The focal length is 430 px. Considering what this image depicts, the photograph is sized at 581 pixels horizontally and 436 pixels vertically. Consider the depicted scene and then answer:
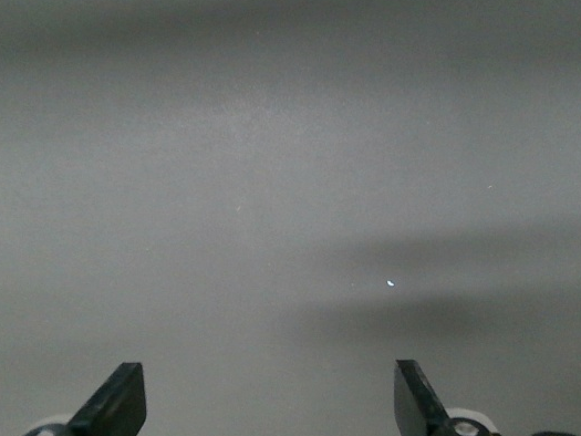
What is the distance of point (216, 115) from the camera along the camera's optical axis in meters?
0.42

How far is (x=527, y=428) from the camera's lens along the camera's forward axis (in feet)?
1.34

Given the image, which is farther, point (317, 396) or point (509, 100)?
point (317, 396)

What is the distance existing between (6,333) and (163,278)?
0.19 m

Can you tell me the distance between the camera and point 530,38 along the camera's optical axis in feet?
1.24

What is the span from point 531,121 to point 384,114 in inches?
5.20

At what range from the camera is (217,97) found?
416 mm

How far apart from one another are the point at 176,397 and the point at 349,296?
21.2cm

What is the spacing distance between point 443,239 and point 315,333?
0.15m

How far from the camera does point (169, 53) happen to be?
1.370 ft

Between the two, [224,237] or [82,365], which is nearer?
[224,237]

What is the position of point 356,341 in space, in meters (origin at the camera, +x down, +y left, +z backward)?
(0.122, -0.066, -0.420)

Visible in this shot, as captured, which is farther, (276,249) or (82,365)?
(82,365)

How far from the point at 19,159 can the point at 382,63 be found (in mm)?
377

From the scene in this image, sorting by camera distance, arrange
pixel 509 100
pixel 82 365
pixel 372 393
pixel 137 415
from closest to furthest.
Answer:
1. pixel 137 415
2. pixel 509 100
3. pixel 372 393
4. pixel 82 365

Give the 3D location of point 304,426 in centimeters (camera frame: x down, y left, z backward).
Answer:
(21.4, -1.5, -43.4)

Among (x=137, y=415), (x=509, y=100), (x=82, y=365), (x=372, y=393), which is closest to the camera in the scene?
(x=137, y=415)

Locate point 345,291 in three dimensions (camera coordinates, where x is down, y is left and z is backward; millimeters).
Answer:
(72, -54, -417)

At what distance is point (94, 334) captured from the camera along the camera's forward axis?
45.2 centimetres

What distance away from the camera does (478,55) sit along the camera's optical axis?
1.263 feet

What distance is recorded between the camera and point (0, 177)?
449 millimetres

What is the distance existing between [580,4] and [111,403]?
461 millimetres

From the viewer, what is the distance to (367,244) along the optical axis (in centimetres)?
41.0
